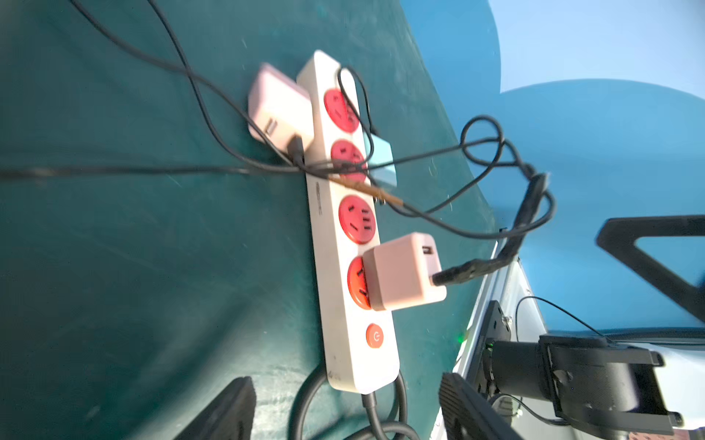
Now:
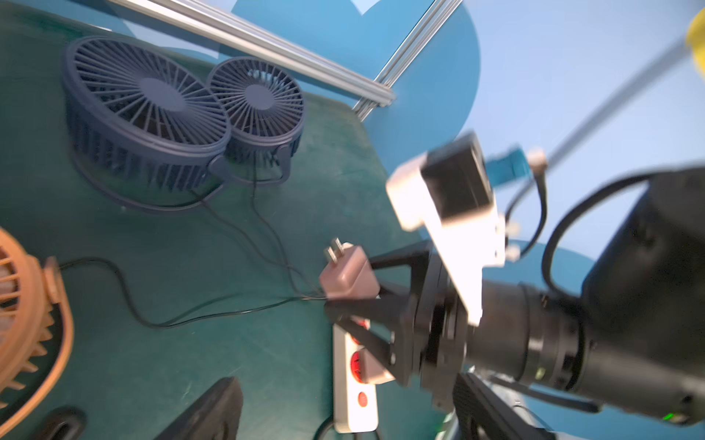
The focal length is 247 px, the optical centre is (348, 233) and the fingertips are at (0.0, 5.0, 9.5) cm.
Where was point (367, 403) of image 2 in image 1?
[382, 341]
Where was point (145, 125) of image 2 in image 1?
out of view
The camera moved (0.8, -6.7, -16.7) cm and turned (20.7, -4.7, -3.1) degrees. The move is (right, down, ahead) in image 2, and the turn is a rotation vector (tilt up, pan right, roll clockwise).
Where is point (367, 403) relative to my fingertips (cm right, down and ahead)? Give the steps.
Match in image 1: (382, 341)
Lens distortion: small, but non-square pixels can throw off triangulation
Depth ≈ 30.5 cm
Right of the camera ≈ 2.3 cm
Down from the camera ≈ 19.6 cm
From the fingertips = (right, down, depth) - fingertips = (2.3, 19.6, 30.5) - (0.0, 5.0, 9.5) = (2.3, 14.6, 21.0) cm
Between the fingers? no
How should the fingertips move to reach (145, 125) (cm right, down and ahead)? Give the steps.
Match in image 1: out of view, so can't triangulate
Depth ≈ 20.7 cm
Right of the camera ≈ -17.0 cm
Down from the camera ≈ -8.6 cm
From the fingertips = (right, down, depth) - fingertips = (-17.0, -8.6, 20.7) - (0.0, 5.0, 9.5) = (-17.0, -13.6, 11.2) cm
Between the fingers? no
